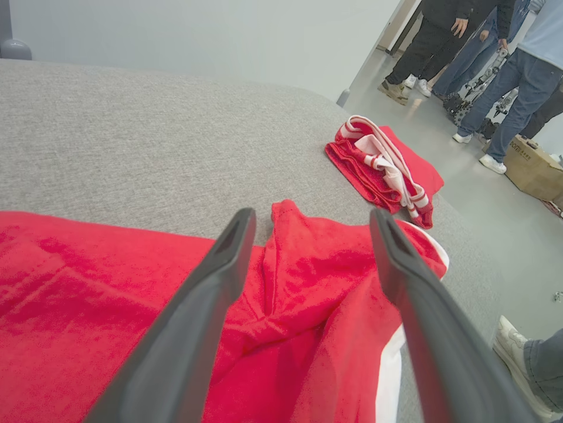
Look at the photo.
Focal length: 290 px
The estimated depth of the point at (529,107) from the camera is 1.93 metres.
Looking through the camera, the point at (71,189) is about 0.18 metres away.
The point at (24,90) has a depth from the camera of 0.23 metres.
From the camera's viewpoint, the farther of the point at (145,193) and the cardboard box at (523,167) is the cardboard box at (523,167).
Measured point to point, the point at (529,107) and the point at (468,66) are 1.51 metres apart.
The picture puts the point at (468,66) at a depth of 3.08 metres.
The depth of the point at (294,111) is 0.42 metres.
